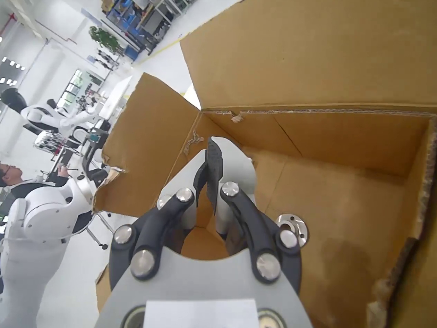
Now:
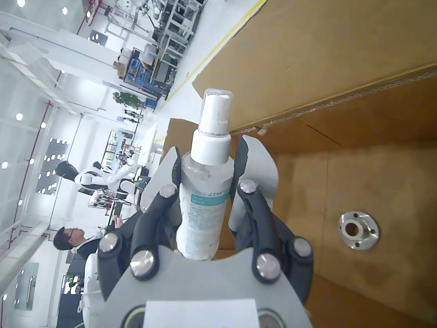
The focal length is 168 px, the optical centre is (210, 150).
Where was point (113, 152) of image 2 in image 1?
[74, 95]
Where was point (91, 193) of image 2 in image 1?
[37, 132]
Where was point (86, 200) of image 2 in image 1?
[32, 138]
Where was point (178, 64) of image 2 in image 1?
[173, 20]
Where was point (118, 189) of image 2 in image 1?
[71, 136]
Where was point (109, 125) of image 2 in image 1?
[76, 63]
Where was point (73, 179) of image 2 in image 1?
[19, 111]
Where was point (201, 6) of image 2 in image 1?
out of view
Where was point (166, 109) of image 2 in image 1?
[147, 65]
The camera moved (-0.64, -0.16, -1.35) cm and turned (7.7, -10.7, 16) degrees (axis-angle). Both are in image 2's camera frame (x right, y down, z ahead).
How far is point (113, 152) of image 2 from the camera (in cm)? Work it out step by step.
Match in image 1: (74, 95)
Lens distortion: too large to triangulate
Estimated depth ~ 684.4 cm
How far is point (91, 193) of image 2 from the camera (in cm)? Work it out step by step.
Match in image 1: (37, 132)
Lens distortion: too large to triangulate
Estimated depth ~ 191.3 cm
